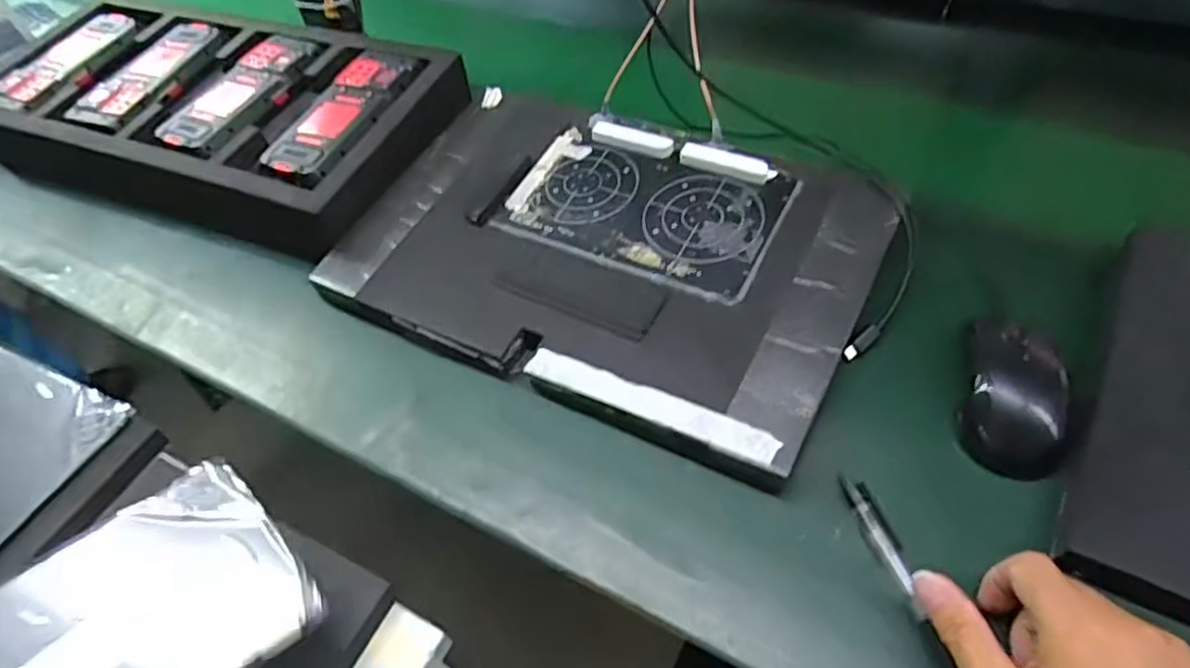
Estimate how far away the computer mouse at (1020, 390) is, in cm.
43.9
